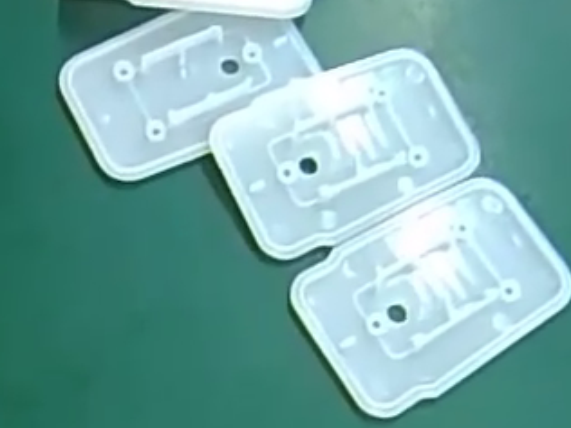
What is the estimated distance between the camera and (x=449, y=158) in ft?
1.000

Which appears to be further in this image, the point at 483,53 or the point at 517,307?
the point at 483,53

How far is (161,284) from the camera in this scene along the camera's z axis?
0.939 ft

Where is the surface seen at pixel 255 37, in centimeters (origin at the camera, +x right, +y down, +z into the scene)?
(-0.8, -5.0, 31.2)

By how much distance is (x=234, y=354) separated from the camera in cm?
28.0

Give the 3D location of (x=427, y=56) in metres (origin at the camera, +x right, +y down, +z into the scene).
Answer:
(0.040, -0.045, 0.316)

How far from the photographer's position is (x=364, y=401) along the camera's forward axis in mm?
279

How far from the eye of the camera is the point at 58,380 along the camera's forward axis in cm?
27.3

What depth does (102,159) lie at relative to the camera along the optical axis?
0.975 ft

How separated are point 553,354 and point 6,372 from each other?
14.0 cm

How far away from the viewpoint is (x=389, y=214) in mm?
297

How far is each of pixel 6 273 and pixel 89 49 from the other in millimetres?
68

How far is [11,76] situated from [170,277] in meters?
0.077

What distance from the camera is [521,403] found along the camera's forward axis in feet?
0.934

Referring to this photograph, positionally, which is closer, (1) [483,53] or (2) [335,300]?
(2) [335,300]

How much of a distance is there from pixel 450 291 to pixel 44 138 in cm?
11.8

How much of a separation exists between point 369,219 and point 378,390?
0.046 m

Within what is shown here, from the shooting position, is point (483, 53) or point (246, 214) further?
point (483, 53)

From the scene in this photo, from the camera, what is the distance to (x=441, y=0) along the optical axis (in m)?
0.327

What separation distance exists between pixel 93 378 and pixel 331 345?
6.1cm

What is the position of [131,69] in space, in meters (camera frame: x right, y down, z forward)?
(-0.043, -0.041, 0.305)
